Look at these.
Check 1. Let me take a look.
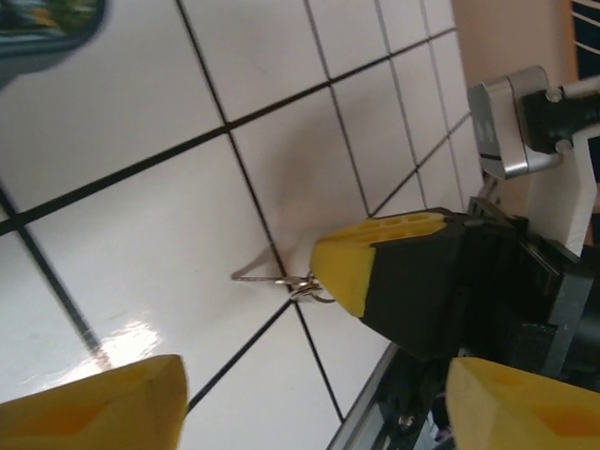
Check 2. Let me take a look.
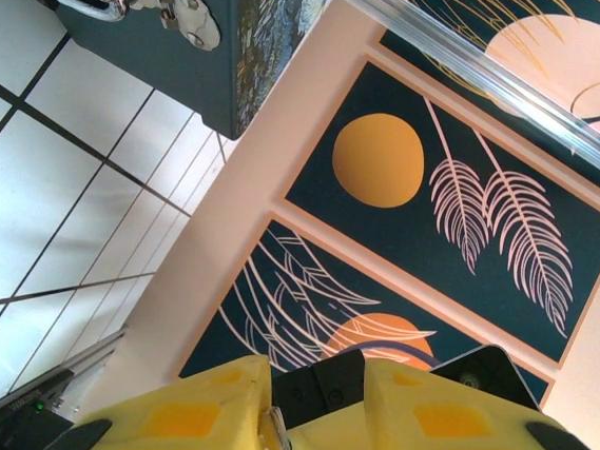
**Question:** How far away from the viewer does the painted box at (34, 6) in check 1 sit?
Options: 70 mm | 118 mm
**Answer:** 70 mm

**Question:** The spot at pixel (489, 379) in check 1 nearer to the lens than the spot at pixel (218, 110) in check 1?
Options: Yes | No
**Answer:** Yes

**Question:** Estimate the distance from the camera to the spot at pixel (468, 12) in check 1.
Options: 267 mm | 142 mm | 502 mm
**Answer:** 502 mm

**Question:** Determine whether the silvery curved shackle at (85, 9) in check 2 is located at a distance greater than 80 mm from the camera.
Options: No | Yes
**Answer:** Yes

